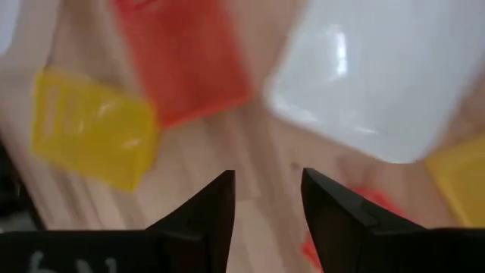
The camera sees the yellow basket near x=95, y=135 at a depth of 13.4 in.
In the camera picture, the jaws need to travel toward the orange basket near x=177, y=31 by going up.
The left/right gap between the gripper fingers and the orange basket near x=177, y=31 measures 3.8 in left.
I need to move sideways to line up with the yellow basket near x=95, y=135, and the move is 8.7 in left.
